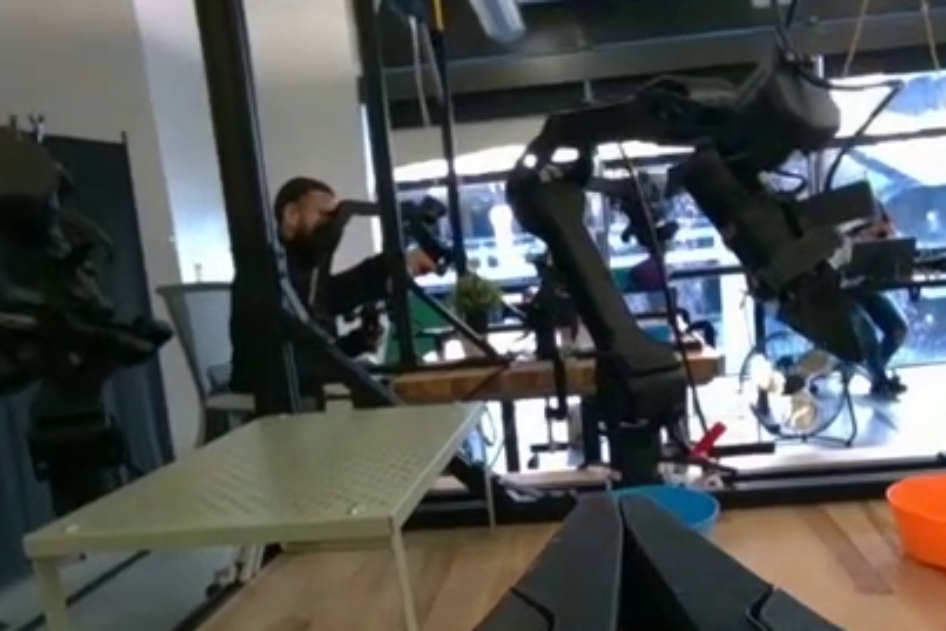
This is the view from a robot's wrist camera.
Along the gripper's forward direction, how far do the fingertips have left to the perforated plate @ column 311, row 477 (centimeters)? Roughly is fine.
Approx. 36cm.
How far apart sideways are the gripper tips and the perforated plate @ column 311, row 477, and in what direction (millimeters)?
Something like 174mm to the left.
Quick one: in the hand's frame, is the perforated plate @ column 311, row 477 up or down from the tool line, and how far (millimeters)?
Move the gripper 164mm down.
